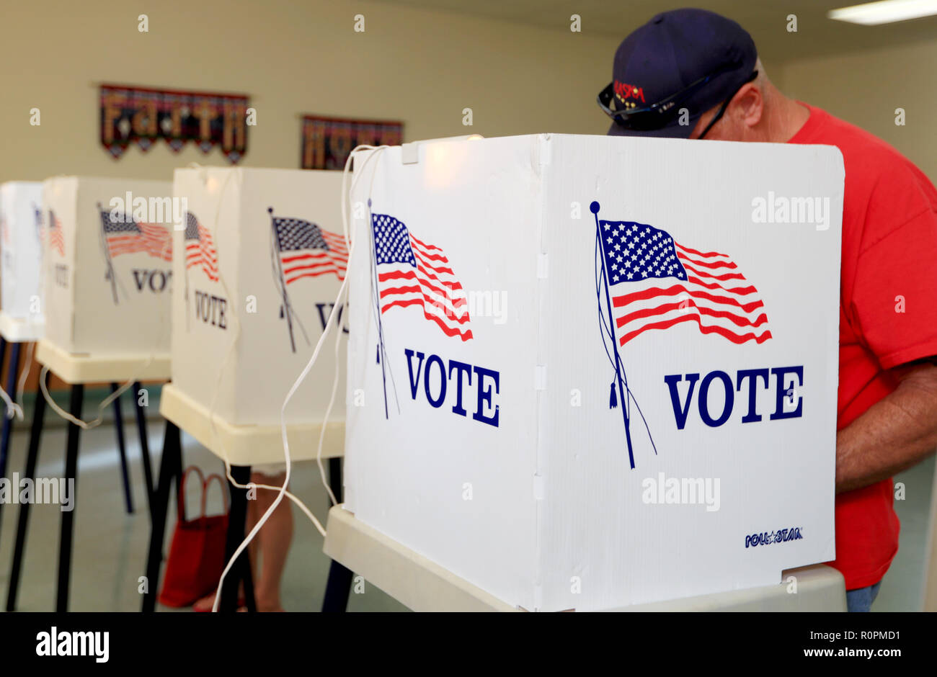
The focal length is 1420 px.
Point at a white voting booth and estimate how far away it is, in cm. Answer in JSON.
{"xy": [597, 364], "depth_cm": 152.2}
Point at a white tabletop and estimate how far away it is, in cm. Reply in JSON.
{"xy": [465, 595], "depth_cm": 161.8}
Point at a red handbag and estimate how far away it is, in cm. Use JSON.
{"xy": [195, 549], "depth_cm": 371.2}
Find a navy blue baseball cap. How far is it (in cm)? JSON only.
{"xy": [677, 72], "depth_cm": 189.7}
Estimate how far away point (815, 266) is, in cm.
164.8
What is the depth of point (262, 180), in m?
2.471
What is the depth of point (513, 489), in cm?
154.5
